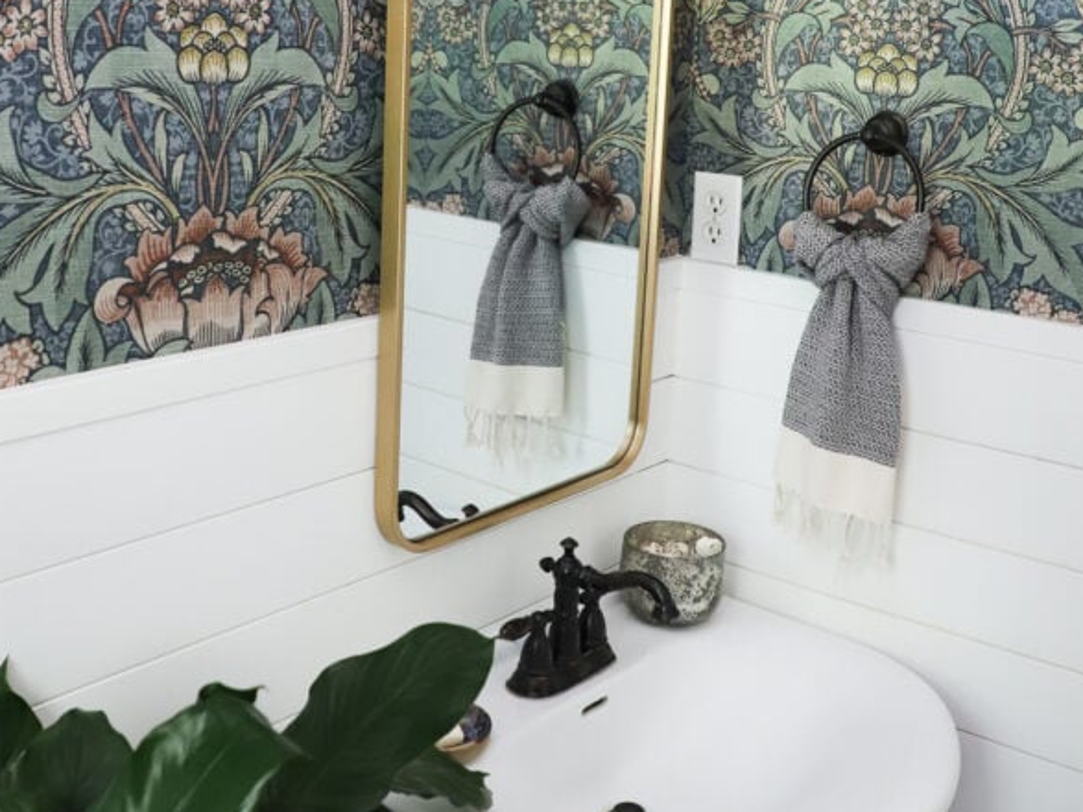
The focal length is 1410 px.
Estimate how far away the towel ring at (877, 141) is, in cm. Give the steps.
Opposite edges: (802, 186), (925, 186)
Physical size ≈ 15.1 cm
Size in pixels = 925 - 802 = 123 px
Distance = focal length × physical size / size in pixels = 1410 × 15.1 / 123 = 173.1 cm
